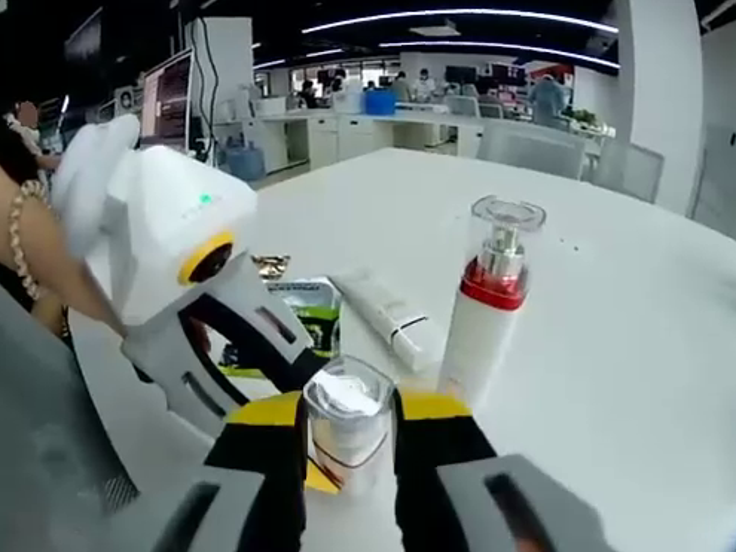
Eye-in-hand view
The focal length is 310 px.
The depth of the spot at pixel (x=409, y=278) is 39 cm.
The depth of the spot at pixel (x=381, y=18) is 387 cm.
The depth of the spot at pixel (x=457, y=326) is 18 cm.
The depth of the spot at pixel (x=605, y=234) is 50 cm.
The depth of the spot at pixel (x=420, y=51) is 472 cm.
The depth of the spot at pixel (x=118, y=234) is 8 cm.
